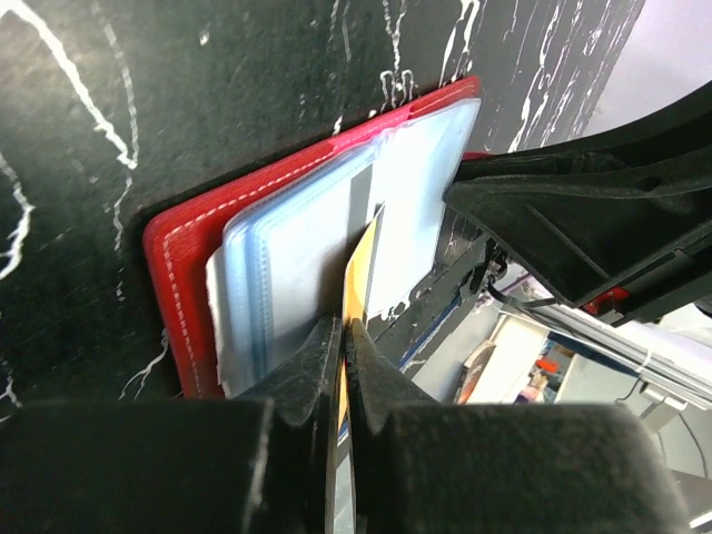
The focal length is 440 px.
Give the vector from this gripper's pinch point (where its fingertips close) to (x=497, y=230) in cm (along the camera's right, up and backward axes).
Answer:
(7.3, 3.8, -5.8)

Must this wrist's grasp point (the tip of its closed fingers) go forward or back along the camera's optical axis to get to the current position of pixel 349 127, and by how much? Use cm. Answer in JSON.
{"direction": "back", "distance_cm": 1.9}

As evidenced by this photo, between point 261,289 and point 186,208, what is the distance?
0.029 m

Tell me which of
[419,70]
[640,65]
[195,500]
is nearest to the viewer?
[195,500]

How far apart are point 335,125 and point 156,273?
6.5cm

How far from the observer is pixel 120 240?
0.084 m

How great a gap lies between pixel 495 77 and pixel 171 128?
0.182 m

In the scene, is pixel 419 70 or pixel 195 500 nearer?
pixel 195 500

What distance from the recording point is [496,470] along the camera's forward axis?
3.1cm

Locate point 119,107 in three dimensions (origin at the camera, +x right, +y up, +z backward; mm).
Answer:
(-38, 27, -72)

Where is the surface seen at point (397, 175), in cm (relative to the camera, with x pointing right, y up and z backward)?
(1.8, 3.4, -15.8)

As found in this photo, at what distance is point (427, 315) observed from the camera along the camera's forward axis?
1.115 ft

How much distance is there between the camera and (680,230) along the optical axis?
6.51 inches

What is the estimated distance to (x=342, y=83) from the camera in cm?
11.8

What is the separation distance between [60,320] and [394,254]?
135 millimetres

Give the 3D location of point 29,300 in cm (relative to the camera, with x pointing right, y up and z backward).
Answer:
(-5.5, -0.5, -7.4)

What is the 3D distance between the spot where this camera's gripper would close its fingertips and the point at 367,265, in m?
0.028

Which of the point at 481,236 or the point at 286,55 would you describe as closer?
the point at 286,55

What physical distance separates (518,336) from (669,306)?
0.695 meters

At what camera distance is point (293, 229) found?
0.111 metres

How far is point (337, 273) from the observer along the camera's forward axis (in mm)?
145

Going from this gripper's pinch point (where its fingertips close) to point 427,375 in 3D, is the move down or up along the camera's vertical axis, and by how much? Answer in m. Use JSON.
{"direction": "down", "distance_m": 0.094}

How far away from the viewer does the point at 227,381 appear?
0.404ft

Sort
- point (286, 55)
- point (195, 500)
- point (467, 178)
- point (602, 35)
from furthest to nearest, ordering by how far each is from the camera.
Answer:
point (602, 35) > point (467, 178) > point (286, 55) > point (195, 500)

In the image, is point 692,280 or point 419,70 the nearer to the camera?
point 419,70

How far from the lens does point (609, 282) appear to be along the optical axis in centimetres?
18.6

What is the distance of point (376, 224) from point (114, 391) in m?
0.098
